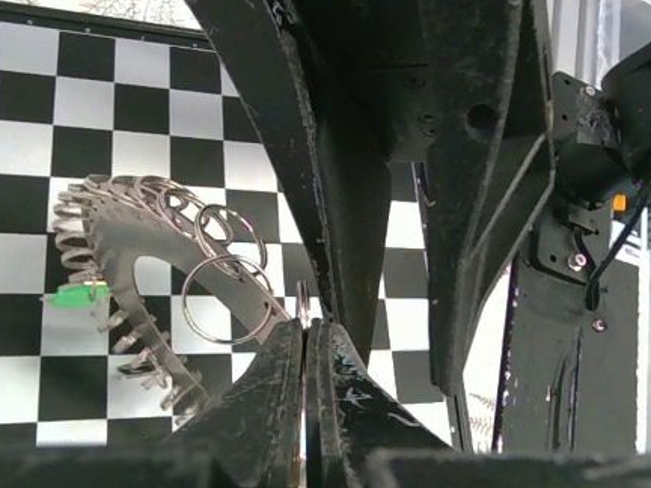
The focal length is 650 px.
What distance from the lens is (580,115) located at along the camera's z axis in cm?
54.7

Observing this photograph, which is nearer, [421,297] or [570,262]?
[421,297]

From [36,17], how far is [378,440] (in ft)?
1.410

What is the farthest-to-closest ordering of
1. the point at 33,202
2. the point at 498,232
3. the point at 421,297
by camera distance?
the point at 421,297, the point at 33,202, the point at 498,232

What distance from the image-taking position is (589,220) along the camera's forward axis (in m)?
0.538

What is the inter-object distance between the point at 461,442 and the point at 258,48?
1.105ft

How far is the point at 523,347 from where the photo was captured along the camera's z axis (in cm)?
48.7

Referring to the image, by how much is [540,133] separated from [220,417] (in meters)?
0.131

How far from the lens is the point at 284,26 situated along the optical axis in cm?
15.3

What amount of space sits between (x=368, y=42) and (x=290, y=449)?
12.1 centimetres

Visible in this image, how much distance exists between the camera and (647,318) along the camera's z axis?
53.8 cm

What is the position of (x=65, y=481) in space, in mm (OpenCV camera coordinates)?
(-13, 12, 32)

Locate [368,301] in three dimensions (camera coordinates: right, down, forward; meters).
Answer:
(0.013, 0.018, 0.196)

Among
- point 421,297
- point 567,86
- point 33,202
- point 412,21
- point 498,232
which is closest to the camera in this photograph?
point 412,21

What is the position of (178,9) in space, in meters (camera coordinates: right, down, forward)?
(-0.110, -0.175, 0.486)

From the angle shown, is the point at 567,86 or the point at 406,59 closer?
the point at 406,59

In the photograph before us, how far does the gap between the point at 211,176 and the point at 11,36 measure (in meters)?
0.154

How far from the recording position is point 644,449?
1.616ft

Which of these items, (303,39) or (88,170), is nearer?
(303,39)

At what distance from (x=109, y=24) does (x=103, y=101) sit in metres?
0.061

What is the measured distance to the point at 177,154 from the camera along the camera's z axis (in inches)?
16.60

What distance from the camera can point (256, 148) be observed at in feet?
1.456

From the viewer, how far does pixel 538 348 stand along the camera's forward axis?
49.1 centimetres
